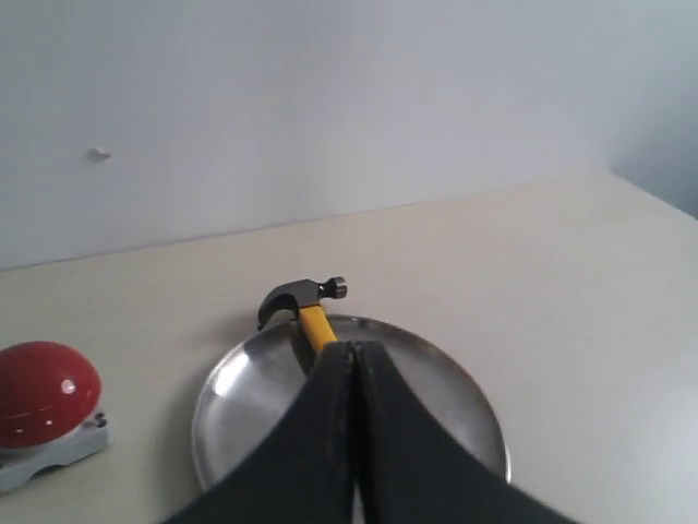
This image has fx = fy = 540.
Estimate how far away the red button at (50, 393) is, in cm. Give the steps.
Physical span ≈ 7.3 cm
Opposite edges: (50, 342), (50, 440)
Apparent span = 440 − 342 = 98 px
Distance = focal length × physical span ÷ apparent span = 540 × 7.3 ÷ 98 = 40.2 cm
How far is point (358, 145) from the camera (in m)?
0.709
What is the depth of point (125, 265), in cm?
61.5
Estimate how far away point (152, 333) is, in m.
0.532
